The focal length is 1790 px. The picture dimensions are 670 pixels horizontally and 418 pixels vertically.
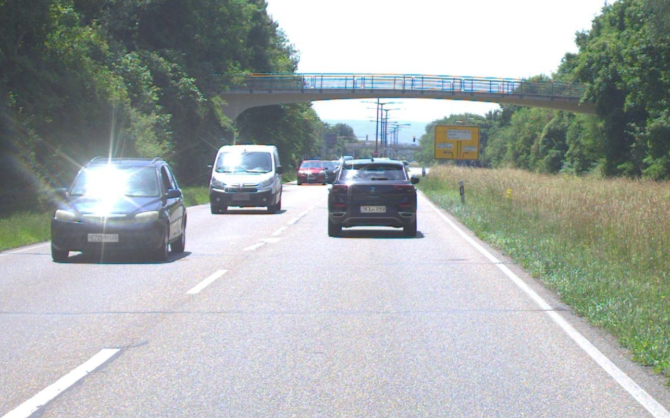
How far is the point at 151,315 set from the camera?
683 inches

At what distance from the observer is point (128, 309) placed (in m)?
18.0

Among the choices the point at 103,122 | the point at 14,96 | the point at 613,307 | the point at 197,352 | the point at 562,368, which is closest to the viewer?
the point at 562,368

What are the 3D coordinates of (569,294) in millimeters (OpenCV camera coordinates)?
(2597, 946, 19764)

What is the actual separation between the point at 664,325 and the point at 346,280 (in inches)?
274

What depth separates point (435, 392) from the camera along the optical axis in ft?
38.5

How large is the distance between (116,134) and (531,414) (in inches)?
2147

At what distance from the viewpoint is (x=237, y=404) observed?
11.2 metres

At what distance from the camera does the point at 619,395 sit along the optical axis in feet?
38.0

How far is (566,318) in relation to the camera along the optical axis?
17129 millimetres

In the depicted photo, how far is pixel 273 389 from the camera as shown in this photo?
39.0 ft

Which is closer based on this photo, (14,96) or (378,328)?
(378,328)

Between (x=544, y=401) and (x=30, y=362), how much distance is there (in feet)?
13.7

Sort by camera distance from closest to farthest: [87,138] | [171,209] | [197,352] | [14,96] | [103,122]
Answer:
[197,352]
[171,209]
[14,96]
[87,138]
[103,122]

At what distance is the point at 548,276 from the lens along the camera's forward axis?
74.4ft

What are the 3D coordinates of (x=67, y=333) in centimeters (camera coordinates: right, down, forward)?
(-232, 108, 1563)

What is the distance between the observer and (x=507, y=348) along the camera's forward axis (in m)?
14.5

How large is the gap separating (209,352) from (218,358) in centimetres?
42

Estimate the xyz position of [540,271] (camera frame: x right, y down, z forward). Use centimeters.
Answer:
(277, 84, 2402)

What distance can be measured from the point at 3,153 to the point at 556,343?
3678cm

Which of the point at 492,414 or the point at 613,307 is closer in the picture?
the point at 492,414

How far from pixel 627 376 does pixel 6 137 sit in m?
39.6

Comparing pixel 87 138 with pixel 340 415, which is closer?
pixel 340 415
